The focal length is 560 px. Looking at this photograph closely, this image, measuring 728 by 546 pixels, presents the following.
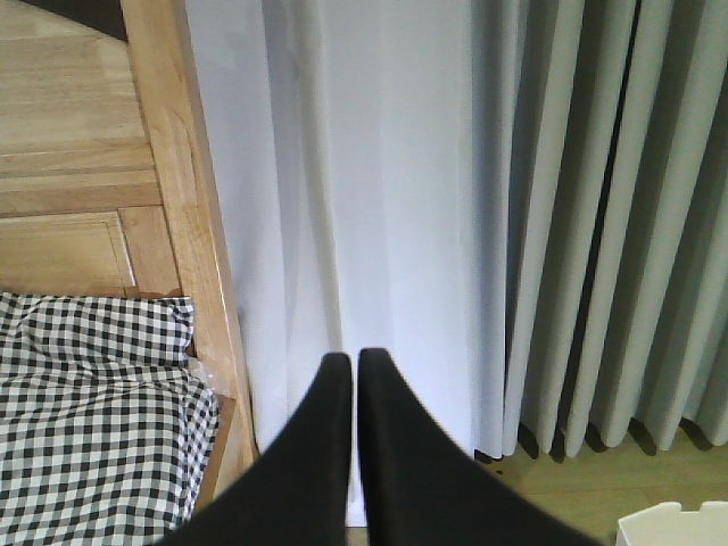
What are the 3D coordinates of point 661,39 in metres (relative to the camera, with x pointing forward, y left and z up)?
(0.890, -0.483, 0.329)

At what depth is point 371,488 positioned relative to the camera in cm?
8.4

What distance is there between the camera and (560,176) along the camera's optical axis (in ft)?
3.424

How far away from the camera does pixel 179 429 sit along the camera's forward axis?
71.7 cm

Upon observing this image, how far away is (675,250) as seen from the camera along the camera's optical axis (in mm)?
1075

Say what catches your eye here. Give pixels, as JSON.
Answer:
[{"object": "bin", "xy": [683, 526]}]

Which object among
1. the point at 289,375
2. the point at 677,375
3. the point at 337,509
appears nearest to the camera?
the point at 337,509

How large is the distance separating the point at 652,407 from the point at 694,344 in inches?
8.13

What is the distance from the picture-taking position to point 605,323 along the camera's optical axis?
1118 mm

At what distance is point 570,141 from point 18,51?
867 mm

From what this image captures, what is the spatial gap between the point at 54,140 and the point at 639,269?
103.1 centimetres

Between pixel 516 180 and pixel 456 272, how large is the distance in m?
0.196

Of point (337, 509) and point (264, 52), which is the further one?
point (264, 52)

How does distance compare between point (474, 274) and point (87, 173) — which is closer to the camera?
point (87, 173)

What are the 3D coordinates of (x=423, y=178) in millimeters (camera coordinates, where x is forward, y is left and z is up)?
(885, -113, 112)

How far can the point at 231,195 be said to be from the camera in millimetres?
935

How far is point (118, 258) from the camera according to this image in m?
0.831

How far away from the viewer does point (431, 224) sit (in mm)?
949
